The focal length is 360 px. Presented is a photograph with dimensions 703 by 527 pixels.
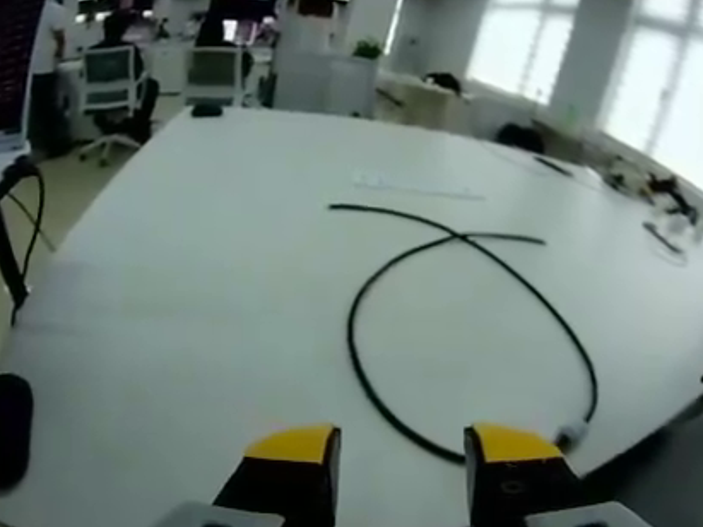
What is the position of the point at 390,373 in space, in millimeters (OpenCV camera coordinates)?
(33, 98, 309)

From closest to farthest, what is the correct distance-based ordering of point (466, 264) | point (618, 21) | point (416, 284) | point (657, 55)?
point (416, 284)
point (466, 264)
point (657, 55)
point (618, 21)

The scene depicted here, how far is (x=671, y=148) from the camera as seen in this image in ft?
5.349

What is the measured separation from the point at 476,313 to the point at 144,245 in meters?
0.410

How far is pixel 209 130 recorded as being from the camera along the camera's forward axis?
80.9cm

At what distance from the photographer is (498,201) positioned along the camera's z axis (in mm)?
727

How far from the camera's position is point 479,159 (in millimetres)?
1010

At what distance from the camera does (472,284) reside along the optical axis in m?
0.444

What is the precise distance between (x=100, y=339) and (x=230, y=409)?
148 millimetres

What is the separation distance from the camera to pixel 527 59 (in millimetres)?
2930

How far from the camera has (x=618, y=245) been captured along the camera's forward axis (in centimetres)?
68.2

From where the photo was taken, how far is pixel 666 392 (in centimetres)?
30.6

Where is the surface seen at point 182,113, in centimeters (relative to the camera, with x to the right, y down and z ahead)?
(-51.9, -44.0, 93.6)

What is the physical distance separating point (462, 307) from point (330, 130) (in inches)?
28.32

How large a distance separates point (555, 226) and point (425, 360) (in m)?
0.533

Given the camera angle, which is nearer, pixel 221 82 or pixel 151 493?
pixel 151 493

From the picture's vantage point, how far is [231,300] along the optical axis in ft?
1.159

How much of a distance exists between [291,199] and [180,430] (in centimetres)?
40.3

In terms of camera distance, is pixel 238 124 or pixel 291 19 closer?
pixel 238 124

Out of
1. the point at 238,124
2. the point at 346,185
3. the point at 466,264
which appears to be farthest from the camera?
the point at 238,124

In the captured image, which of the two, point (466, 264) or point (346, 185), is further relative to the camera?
point (346, 185)

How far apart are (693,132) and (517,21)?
242.7cm

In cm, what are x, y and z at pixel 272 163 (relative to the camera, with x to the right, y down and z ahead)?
(-15.6, -19.3, 67.7)
